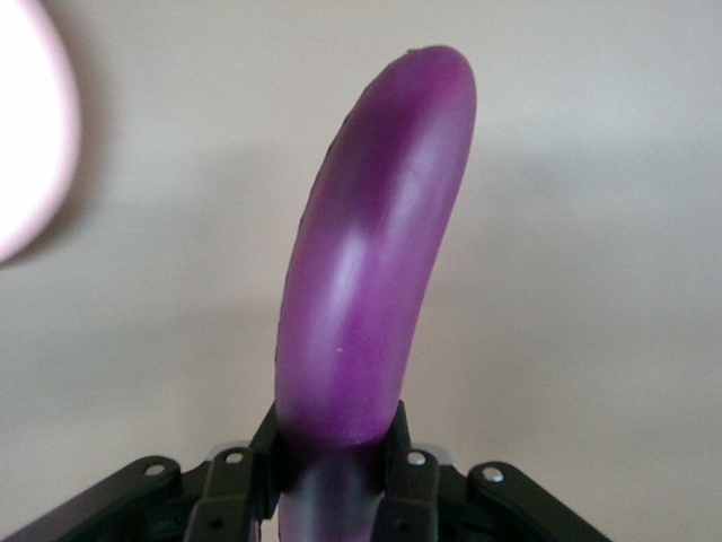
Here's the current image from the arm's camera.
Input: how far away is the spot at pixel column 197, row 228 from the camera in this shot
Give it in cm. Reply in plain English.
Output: From the lens, the spot at pixel column 197, row 228 is about 27.6 centimetres away.
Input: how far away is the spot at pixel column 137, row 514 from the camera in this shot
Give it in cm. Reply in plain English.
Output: From the lens, the spot at pixel column 137, row 514 is about 9.9 centimetres away.
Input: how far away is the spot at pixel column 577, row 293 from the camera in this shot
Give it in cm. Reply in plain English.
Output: From the lens, the spot at pixel column 577, row 293 is about 31.1 centimetres away.
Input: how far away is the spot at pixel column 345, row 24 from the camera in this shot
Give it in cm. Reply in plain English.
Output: From the lens, the spot at pixel column 345, row 24 is about 25.6 centimetres away.
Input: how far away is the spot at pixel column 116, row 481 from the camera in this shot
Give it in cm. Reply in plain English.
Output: From the lens, the spot at pixel column 116, row 481 is about 10.5 centimetres away.
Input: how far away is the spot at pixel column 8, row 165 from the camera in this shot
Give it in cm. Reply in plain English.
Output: From the lens, the spot at pixel column 8, row 165 is about 24.9 centimetres away.
